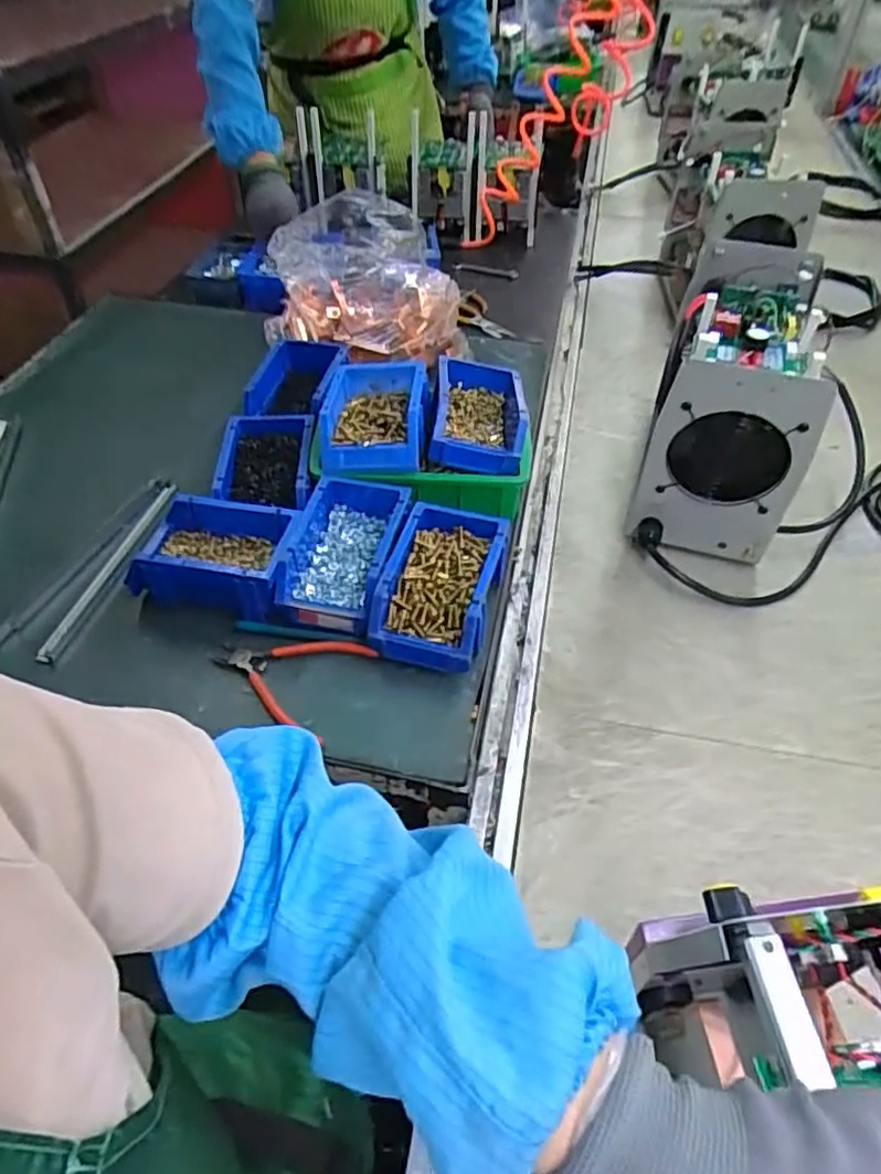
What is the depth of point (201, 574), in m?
0.674
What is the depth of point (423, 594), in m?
0.652
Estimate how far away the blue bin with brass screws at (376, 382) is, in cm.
79.4
